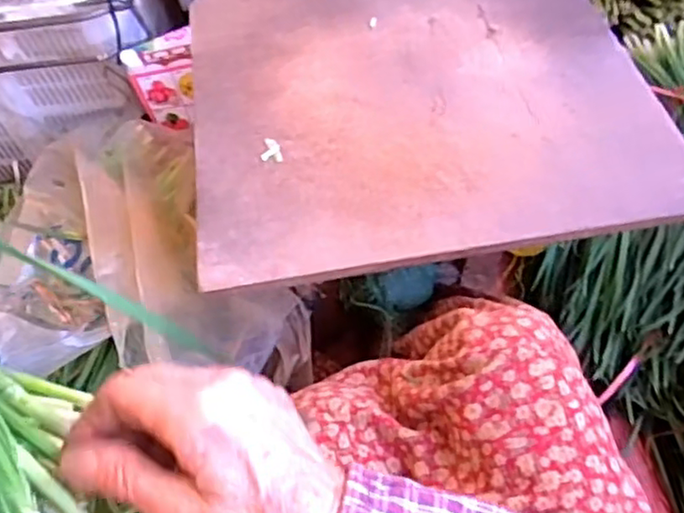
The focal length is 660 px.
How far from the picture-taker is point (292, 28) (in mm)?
730

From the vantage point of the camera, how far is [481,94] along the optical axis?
0.647 m

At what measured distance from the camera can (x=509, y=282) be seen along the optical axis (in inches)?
33.83

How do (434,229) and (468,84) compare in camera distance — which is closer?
(434,229)

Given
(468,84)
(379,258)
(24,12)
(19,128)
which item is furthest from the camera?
(19,128)

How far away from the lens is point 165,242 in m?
0.705

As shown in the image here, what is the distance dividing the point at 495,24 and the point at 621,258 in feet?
1.042

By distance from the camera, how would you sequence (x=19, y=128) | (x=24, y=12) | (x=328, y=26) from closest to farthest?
(x=328, y=26)
(x=24, y=12)
(x=19, y=128)

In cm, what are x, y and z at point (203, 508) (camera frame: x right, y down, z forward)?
(-5.5, 9.9, 26.2)

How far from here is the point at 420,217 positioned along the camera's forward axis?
556mm

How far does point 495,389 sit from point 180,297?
35.0 centimetres

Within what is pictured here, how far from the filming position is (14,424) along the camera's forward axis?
28.0 centimetres

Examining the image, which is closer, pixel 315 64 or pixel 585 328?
pixel 315 64

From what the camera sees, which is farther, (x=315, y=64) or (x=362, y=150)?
(x=315, y=64)

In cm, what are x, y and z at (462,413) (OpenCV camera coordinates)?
(7.8, 10.1, 43.1)

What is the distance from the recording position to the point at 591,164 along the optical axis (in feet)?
1.932

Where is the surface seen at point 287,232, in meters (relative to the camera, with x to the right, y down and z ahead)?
(-0.046, -0.020, 0.553)

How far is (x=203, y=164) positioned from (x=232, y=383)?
14.31 inches

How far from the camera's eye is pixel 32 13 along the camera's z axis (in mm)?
844

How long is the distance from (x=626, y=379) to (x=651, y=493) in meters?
0.134

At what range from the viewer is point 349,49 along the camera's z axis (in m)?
0.701

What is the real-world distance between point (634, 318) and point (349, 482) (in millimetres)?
598

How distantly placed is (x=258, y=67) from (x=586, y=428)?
47.2 centimetres
